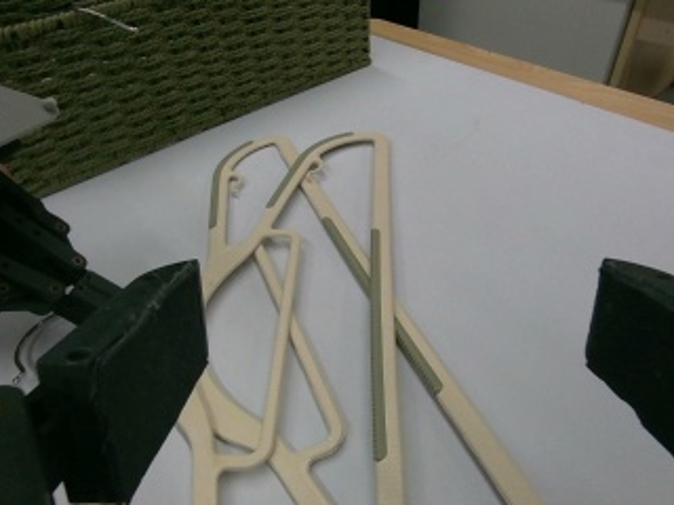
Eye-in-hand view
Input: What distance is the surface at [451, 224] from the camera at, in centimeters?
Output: 31.1 cm
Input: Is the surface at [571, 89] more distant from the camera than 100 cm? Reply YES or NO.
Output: NO
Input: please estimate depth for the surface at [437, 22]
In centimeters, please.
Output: 164.3 cm
